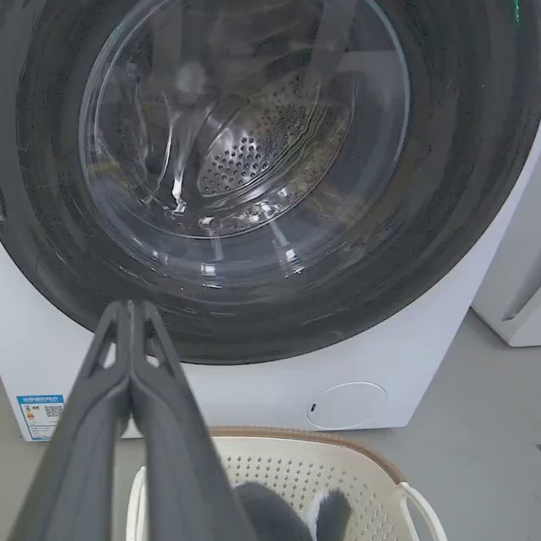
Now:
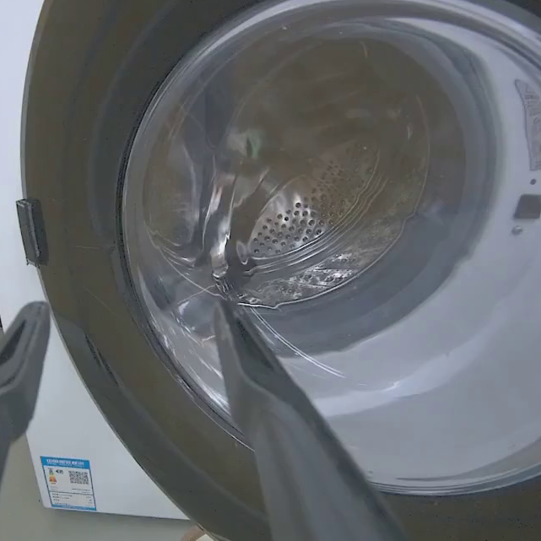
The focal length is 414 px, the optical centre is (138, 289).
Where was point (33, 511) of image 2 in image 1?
[14, 446]
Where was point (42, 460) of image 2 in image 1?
[19, 399]
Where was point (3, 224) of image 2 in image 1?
out of view
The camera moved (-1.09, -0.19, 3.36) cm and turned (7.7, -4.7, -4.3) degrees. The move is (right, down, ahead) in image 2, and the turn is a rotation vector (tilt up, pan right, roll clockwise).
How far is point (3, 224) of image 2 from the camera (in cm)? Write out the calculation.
Same point in image 1: out of view, so can't triangulate
Estimated depth ≈ 39.7 cm
